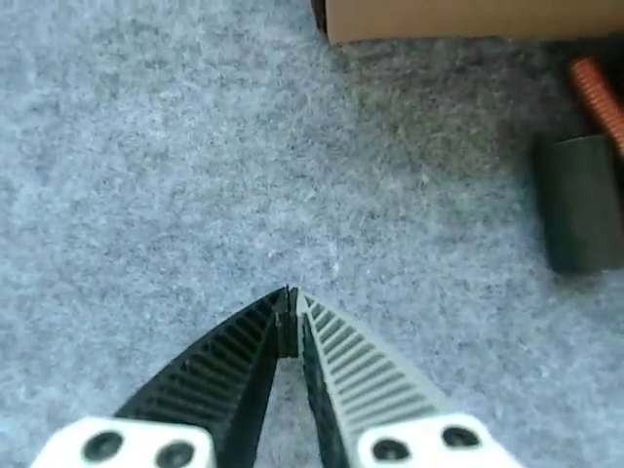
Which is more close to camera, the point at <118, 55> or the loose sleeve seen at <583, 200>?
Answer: loose sleeve seen at <583, 200>
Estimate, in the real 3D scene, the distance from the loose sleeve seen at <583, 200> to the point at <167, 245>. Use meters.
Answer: 0.110
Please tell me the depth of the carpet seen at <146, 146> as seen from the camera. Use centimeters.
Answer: 12.8
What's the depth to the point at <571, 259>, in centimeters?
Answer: 10.9
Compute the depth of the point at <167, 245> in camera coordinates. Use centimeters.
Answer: 12.8
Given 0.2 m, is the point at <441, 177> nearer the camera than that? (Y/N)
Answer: Y
